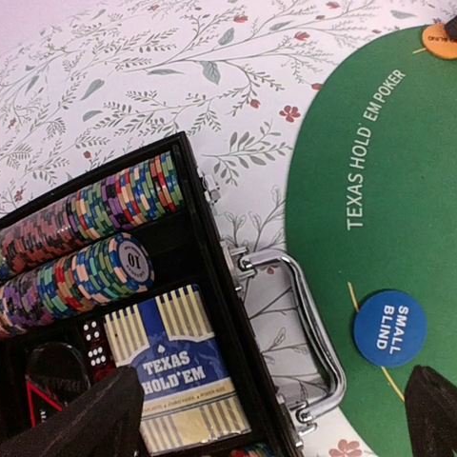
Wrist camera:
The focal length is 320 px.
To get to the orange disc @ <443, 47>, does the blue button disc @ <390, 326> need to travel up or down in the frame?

up

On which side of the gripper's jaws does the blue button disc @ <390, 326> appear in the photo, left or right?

right

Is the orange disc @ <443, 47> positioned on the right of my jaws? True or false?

true

